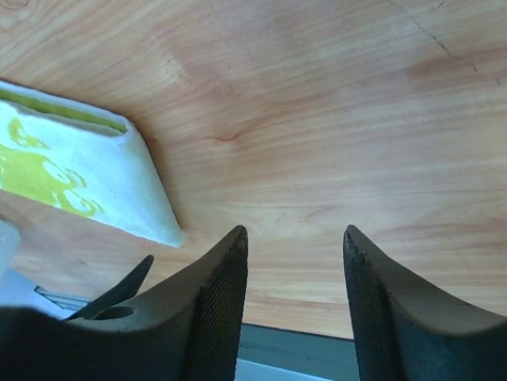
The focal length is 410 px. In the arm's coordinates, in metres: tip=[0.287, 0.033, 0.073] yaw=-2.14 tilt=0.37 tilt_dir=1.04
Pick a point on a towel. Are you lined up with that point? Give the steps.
Towel: at (72, 156)
Where the gripper would land: (344, 129)
Error right in the picture ≈ -0.178 m
Error up in the picture ≈ -0.071 m
Picture right, in the arm's axes = (cos(yaw), sin(yaw)) = (cos(-2.14), sin(-2.14)) = (-0.539, -0.842)
Picture up, in the arm's axes = (-sin(yaw), cos(yaw)) = (0.842, -0.539)
Move = error right × picture right + error up × picture up = -0.178 × (-0.539, -0.842) + (-0.071) × (0.842, -0.539) = (0.036, 0.188) m
New position = tip + move = (0.287, 0.033) + (0.036, 0.188) = (0.323, 0.221) m
Length of the move = √(0.036² + 0.188²) = 0.191 m
Lined up (within 0.02 m)? 0.191 ≥ 0.02, so no
